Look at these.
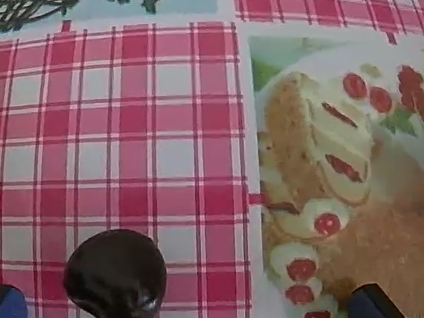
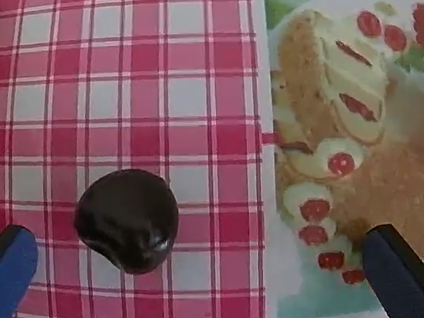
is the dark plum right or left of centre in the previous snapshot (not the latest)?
Left.
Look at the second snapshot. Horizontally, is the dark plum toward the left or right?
Left.
